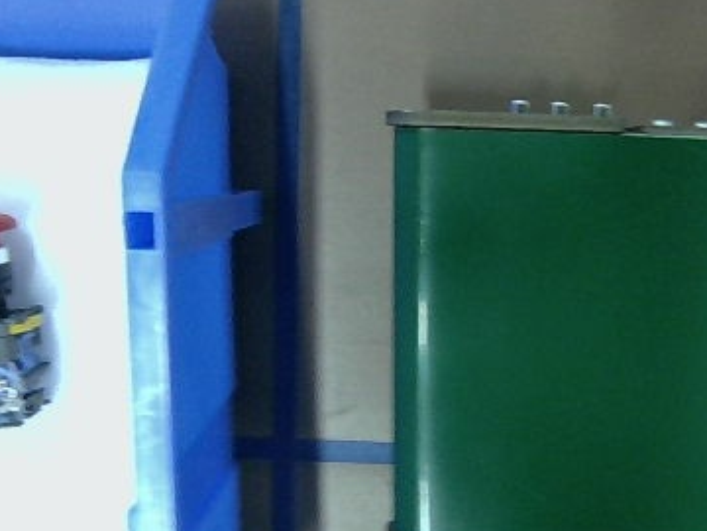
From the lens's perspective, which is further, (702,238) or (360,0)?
(360,0)

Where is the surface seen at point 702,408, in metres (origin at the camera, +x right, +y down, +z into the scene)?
(0.125, 0.051, 0.317)

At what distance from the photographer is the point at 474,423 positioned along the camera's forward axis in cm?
32.5

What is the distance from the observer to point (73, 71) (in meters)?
0.361

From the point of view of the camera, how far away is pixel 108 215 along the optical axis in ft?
1.207

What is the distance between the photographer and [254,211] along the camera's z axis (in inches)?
14.70

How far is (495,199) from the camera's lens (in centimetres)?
31.4

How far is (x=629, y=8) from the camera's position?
1.203ft

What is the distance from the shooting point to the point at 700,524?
1.051 feet

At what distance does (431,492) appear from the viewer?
1.077 feet

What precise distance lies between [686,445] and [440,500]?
9.1cm

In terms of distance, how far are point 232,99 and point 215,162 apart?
0.048 metres

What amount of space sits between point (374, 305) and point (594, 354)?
0.106 m

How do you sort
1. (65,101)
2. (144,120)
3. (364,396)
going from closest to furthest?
(144,120) → (65,101) → (364,396)

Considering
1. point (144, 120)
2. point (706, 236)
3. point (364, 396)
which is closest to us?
point (144, 120)

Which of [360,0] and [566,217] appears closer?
[566,217]

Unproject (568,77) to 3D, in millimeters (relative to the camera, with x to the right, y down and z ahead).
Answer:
(89, -78, 372)

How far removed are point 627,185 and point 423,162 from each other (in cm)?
7.1

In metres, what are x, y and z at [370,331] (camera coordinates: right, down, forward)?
(0.007, 0.028, 0.392)

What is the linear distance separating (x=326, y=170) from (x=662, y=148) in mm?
142

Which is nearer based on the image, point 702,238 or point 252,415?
point 702,238

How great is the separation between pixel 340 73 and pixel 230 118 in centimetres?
5.0

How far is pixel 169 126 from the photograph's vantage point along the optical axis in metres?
0.264
